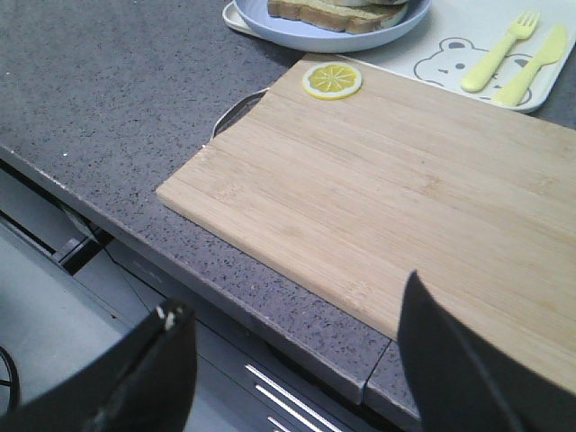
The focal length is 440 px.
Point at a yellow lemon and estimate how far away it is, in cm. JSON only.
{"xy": [335, 80], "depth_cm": 43.5}
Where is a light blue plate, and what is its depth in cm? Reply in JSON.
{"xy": [297, 35], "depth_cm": 45.0}
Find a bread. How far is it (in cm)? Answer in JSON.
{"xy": [355, 20], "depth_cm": 47.6}
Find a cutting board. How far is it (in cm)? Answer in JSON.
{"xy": [387, 182], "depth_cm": 35.3}
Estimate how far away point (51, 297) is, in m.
1.18
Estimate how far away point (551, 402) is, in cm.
6.6
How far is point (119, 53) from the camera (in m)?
0.53
